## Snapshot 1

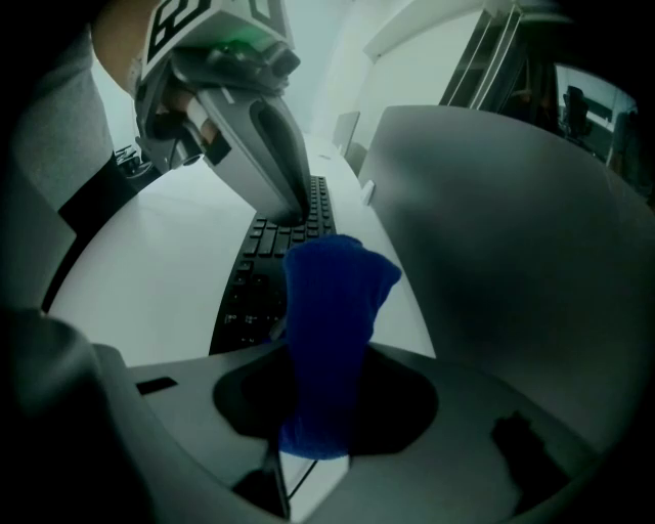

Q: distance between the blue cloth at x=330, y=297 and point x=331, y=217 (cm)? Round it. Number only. 20
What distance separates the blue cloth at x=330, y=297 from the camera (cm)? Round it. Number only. 8
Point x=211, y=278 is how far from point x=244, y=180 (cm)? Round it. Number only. 14
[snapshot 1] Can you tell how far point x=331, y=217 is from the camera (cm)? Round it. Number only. 25
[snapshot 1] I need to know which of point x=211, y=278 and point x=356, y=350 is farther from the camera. point x=211, y=278
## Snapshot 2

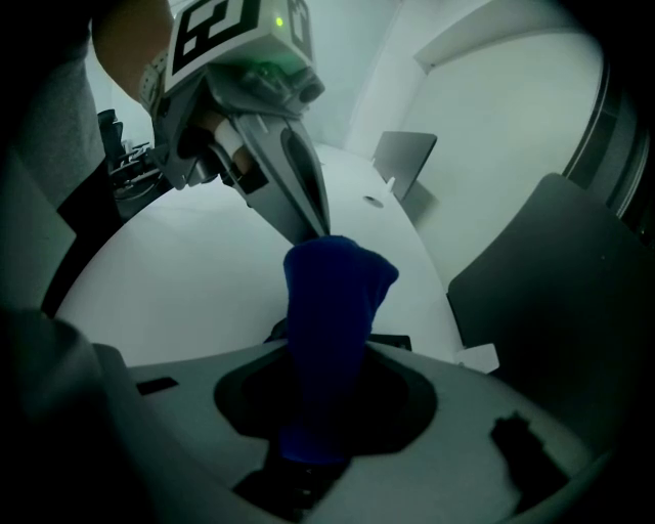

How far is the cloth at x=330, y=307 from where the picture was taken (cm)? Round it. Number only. 7
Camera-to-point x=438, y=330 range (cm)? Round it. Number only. 19
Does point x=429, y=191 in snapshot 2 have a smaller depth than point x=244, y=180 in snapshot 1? No
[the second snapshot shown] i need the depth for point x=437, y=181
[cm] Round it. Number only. 52
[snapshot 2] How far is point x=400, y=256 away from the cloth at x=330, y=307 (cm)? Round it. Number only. 26
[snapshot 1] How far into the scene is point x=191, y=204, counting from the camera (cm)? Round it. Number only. 25
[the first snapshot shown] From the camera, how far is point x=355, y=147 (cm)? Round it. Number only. 99
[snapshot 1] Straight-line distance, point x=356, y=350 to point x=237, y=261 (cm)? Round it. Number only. 16
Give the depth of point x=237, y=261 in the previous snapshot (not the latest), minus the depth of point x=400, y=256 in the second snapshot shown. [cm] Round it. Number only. -13
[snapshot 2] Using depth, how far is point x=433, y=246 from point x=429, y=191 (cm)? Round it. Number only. 26
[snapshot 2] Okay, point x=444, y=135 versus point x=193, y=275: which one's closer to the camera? point x=193, y=275
